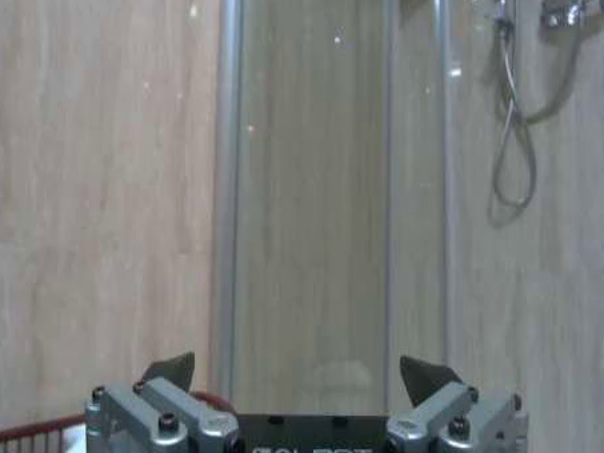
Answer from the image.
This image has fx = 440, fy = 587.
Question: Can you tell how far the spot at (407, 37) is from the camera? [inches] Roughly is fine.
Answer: About 28 inches.

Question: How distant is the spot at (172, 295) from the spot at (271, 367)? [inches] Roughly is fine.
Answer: Just about 8 inches.

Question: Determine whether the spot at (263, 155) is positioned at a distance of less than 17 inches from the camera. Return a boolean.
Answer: false

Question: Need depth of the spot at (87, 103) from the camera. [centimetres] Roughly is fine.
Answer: 69 centimetres from the camera.

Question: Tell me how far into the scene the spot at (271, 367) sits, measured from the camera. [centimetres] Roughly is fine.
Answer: It's 82 centimetres away.

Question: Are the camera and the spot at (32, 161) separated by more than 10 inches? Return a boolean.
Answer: true

